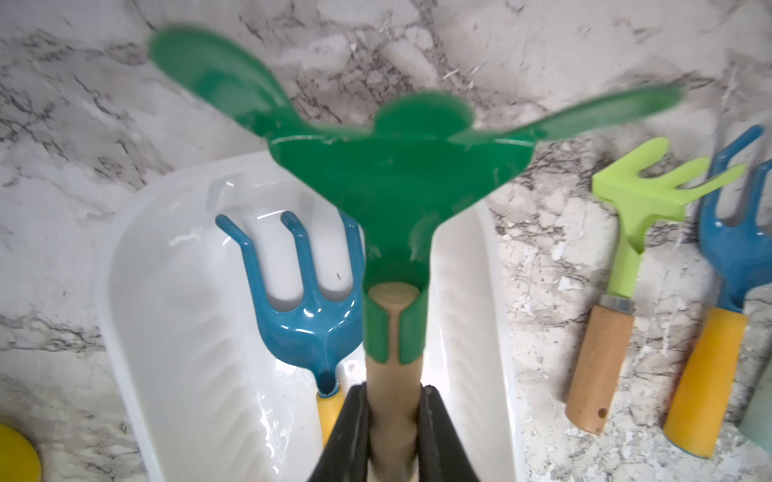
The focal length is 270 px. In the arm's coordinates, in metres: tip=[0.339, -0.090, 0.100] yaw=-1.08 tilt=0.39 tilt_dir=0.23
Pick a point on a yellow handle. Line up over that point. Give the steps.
Yellow handle: at (692, 425)
Going straight down, the gripper lands at: (389, 397)
Offset right in the picture ~ 0.229 m
Offset up in the picture ~ -0.081 m
Picture right, in the arm's axes = (cos(yaw), sin(yaw)) = (cos(-1.08), sin(-1.08)) = (0.471, -0.882)
Picture up, in the arm's axes = (-sin(yaw), cos(yaw)) = (0.882, 0.471)
Move = offset right * picture right + offset up * picture up = 0.229 * (0.471, -0.882) + (-0.081) * (0.882, 0.471) = (0.036, -0.240) m
Goal = tip + move = (0.339, -0.090) + (0.036, -0.240) = (0.375, -0.330) m
Distance to move = sqrt(0.036**2 + (-0.240)**2) = 0.243 m
Lined up before the move (within 0.02 m)? 0.243 >= 0.02, so no
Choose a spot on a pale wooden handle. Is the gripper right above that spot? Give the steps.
Pale wooden handle: at (609, 325)
Going straight down, the gripper lands at: (389, 397)
Offset right in the picture ~ 0.155 m
Offset up in the picture ~ -0.008 m, ignoring height (the point only appears above the landing spot because of the viewpoint)
Picture right, in the arm's axes = (cos(yaw), sin(yaw)) = (cos(-1.08), sin(-1.08)) = (0.471, -0.882)
Picture up, in the arm's axes = (-sin(yaw), cos(yaw)) = (0.882, 0.471)
Move = offset right * picture right + offset up * picture up = 0.155 * (0.471, -0.882) + (-0.008) * (0.882, 0.471) = (0.066, -0.140) m
Goal = tip + move = (0.339, -0.090) + (0.066, -0.140) = (0.405, -0.230) m
Distance to move = sqrt(0.066**2 + (-0.140)**2) = 0.155 m
Lined up (within 0.02 m)? 0.155 >= 0.02, so no
